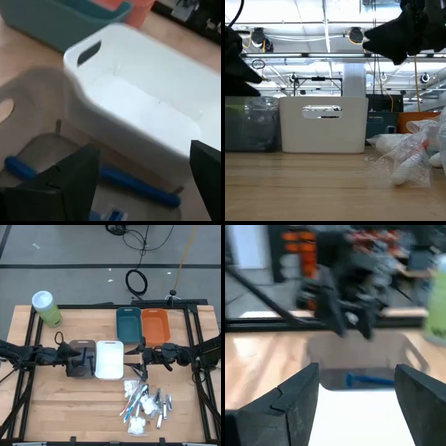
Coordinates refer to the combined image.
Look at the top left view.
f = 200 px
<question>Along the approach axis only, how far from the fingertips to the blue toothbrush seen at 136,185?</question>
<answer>about 67 millimeters</answer>
